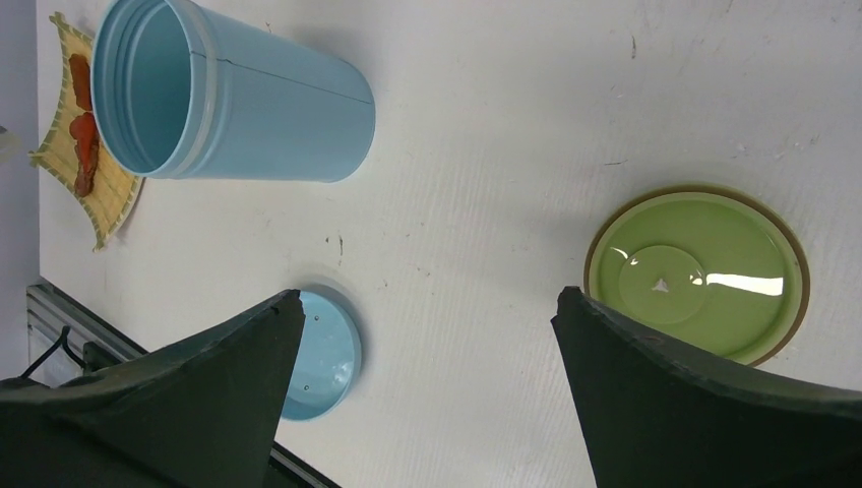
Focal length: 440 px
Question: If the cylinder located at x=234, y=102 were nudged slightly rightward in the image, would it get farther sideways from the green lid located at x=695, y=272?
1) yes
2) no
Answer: 2

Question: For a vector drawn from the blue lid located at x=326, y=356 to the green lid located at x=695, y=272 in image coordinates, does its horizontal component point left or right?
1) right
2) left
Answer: 1

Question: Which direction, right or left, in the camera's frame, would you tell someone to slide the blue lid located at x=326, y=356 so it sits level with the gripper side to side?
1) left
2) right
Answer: 2

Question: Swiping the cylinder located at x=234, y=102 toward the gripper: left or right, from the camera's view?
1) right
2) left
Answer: 1

